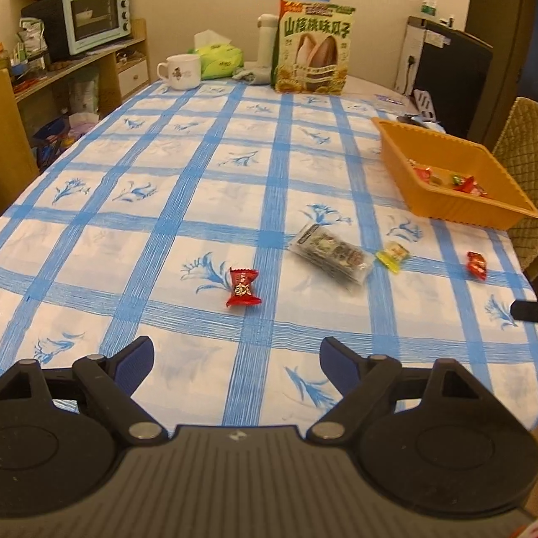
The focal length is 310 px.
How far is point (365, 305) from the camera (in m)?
0.293
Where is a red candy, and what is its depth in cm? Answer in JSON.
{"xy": [243, 288], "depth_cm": 28.1}
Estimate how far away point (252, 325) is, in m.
0.277
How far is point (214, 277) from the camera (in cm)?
31.2
